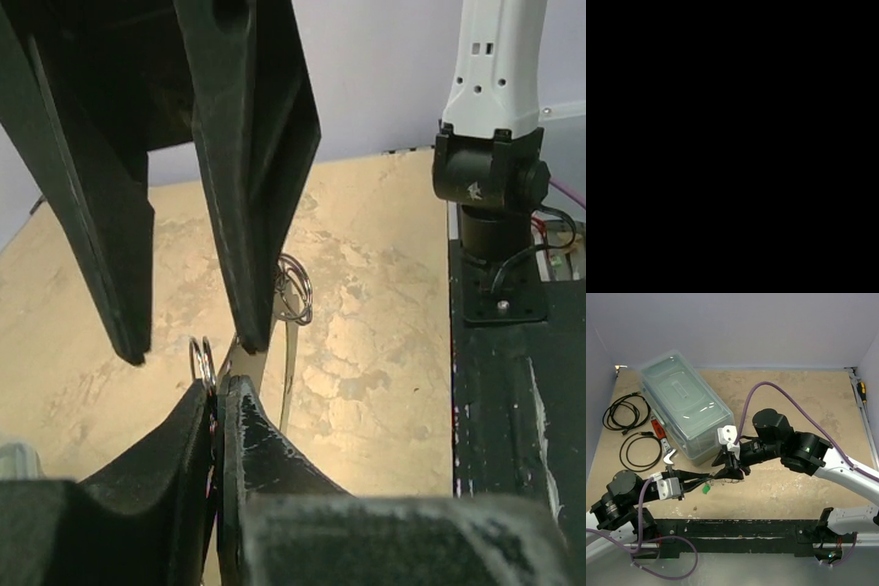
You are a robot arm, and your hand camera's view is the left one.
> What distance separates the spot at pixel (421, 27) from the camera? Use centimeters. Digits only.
68.3
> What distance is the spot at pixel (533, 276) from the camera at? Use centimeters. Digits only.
51.0
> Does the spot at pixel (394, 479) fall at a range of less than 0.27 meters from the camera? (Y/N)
N
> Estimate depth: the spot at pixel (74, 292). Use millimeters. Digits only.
701
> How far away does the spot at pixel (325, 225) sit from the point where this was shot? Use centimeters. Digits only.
67.2
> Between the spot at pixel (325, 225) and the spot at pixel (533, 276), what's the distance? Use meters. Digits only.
0.257
